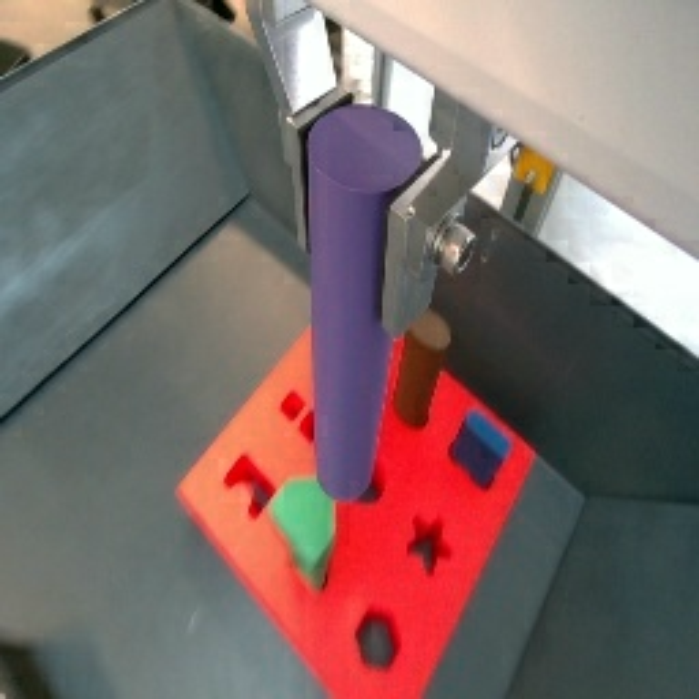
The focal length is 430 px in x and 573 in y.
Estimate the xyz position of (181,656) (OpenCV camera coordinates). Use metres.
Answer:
(-0.137, 0.197, 0.361)

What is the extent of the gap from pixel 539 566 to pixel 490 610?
5.9cm

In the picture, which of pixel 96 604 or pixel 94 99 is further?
pixel 94 99

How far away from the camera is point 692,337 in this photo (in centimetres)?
39.6

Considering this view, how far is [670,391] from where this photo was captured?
0.333m

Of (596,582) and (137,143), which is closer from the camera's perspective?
(596,582)

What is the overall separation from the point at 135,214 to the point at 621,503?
1.876ft

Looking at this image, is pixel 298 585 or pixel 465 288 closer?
pixel 298 585

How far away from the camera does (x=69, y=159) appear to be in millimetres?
475

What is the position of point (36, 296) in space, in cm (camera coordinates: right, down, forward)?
(-33.1, -4.3, 45.8)

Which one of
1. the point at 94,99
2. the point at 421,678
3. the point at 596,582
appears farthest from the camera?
the point at 94,99

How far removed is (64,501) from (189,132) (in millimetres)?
356

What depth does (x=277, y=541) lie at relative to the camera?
0.354m

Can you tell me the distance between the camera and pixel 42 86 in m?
0.463

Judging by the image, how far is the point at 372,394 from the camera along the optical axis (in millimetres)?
175

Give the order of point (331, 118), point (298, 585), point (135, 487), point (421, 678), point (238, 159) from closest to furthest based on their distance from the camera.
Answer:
point (331, 118), point (421, 678), point (298, 585), point (135, 487), point (238, 159)

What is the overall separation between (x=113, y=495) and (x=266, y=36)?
0.400m

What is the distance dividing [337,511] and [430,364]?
0.125m

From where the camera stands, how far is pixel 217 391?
467 mm

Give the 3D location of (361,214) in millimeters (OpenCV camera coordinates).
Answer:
(6, -28, 120)

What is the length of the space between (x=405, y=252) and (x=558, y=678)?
345mm

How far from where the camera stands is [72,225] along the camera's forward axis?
0.476 m

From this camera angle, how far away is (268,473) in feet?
1.239
